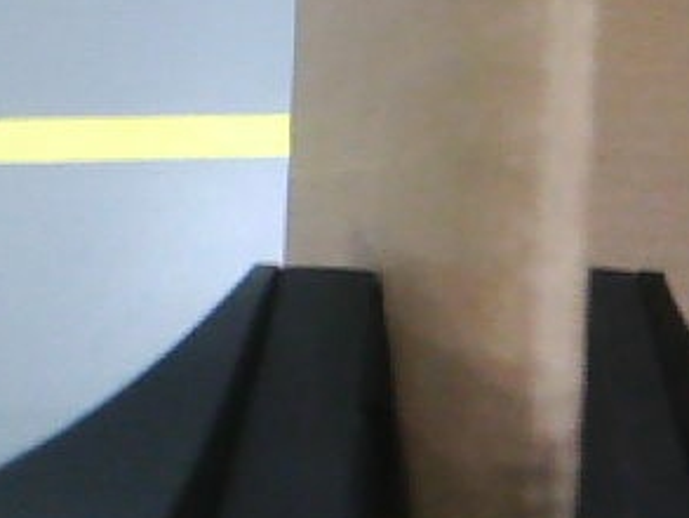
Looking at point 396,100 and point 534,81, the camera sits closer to point 534,81.
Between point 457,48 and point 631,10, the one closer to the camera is point 457,48.
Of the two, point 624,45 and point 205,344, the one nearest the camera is point 205,344.
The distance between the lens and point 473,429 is 8.5 centimetres.
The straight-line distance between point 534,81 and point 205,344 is 3.5 centimetres.
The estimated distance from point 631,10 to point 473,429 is 26.4 centimetres.
